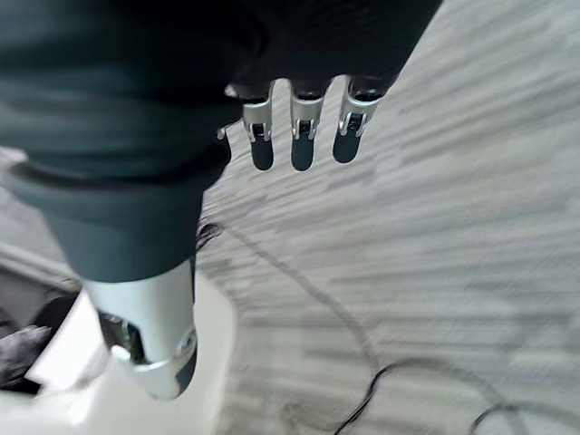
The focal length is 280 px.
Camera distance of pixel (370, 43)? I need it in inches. Its depth is about 2.9 inches.
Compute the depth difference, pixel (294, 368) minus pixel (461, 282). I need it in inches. Around 6.2 inches deeper.
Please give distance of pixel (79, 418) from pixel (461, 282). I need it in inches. Looks like 29.6 inches.
